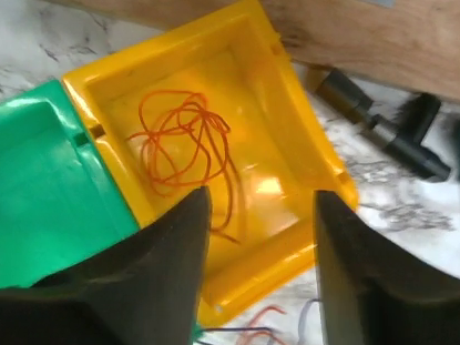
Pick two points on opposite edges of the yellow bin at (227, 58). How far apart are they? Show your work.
Real span ≈ 17.5 cm
Edge pixels: (159, 37), (284, 283)
Span in pixels = √((284 - 159)² + (283 - 37)²) = 276 px
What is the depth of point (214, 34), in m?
0.261
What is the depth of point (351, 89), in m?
0.324
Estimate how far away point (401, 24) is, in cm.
35.5
